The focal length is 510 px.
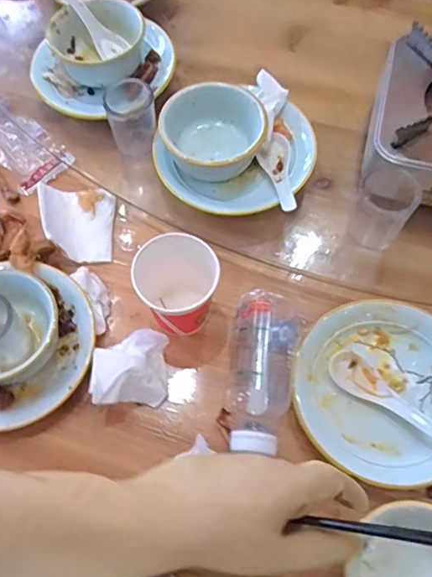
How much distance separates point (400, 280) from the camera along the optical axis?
1.797 feet

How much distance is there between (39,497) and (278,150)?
0.420 metres

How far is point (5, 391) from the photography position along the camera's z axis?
1.576 feet

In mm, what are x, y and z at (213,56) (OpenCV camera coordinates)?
(-4, -304, 681)

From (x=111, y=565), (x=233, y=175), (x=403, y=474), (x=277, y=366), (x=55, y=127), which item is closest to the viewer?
(x=111, y=565)

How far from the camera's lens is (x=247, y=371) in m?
0.451

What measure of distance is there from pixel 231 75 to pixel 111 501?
21.87 inches

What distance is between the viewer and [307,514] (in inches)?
13.01

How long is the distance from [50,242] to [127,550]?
0.335 meters

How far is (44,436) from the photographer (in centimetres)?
47.7

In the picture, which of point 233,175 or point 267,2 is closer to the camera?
point 233,175

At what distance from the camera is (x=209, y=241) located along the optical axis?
552 mm

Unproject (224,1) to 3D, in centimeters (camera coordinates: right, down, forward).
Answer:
(1.1, -40.3, 73.1)

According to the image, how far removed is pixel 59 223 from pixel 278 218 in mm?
243

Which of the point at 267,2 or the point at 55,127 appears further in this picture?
the point at 267,2

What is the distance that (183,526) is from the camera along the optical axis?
303 mm

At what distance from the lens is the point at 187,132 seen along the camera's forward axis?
0.564 metres

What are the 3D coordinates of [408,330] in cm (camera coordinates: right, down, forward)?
(18.9, 4.1, 50.8)

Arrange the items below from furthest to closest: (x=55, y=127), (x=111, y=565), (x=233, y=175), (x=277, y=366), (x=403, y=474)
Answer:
(x=55, y=127)
(x=233, y=175)
(x=277, y=366)
(x=403, y=474)
(x=111, y=565)

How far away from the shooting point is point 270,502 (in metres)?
0.320

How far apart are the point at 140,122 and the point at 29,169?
0.147 metres

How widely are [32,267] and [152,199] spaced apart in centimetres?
15.6

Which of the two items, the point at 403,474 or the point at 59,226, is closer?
the point at 403,474
